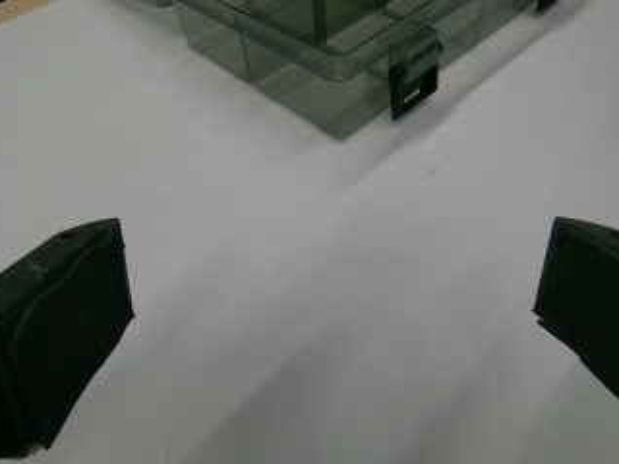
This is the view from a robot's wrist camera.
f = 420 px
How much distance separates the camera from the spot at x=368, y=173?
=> The spot at x=368, y=173 sits about 6.8 in away.
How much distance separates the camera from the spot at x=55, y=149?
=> The spot at x=55, y=149 sits about 7.9 in away.
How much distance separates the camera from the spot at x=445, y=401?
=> The spot at x=445, y=401 sits about 4.7 in away.
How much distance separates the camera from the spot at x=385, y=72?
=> The spot at x=385, y=72 sits about 6.8 in away.
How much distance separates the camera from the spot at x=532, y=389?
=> The spot at x=532, y=389 sits about 4.7 in away.
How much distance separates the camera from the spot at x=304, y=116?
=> The spot at x=304, y=116 sits about 7.7 in away.
